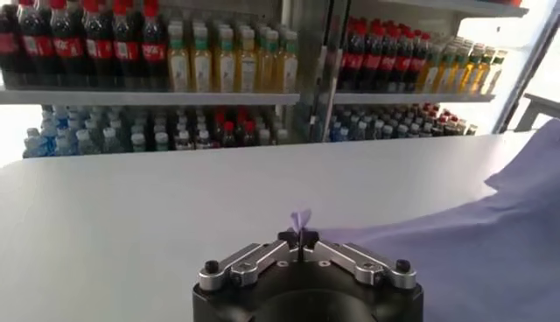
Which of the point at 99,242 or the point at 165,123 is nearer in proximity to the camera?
the point at 99,242

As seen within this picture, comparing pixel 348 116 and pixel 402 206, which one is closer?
pixel 402 206

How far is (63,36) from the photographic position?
74.9 cm

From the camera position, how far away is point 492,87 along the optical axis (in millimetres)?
1295

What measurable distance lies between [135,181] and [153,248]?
12.8 centimetres

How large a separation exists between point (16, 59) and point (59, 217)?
2.319 ft

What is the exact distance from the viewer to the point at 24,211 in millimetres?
324

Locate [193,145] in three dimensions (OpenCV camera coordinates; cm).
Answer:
(-31.1, -6.3, 100.5)

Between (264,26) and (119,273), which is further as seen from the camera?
(264,26)

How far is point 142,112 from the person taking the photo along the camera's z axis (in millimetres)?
1079

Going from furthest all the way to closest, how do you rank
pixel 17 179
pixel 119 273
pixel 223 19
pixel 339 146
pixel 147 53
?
pixel 223 19 > pixel 147 53 > pixel 339 146 > pixel 17 179 > pixel 119 273

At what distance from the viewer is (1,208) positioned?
0.323 metres

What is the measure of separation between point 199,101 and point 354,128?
0.641 metres

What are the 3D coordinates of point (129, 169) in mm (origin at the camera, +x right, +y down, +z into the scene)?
(-220, 8, 412)

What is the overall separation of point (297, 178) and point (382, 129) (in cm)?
91.3

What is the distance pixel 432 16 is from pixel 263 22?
936 millimetres

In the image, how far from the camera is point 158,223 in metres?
0.332

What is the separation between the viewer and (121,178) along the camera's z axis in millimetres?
392

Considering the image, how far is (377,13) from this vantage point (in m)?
1.313

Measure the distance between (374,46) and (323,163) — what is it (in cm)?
75.4

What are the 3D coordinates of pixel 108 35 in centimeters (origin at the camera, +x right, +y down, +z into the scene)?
(-48.1, -35.3, 78.4)

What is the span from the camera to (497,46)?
1353mm

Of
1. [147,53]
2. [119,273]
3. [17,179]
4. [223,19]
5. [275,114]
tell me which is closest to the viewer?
[119,273]
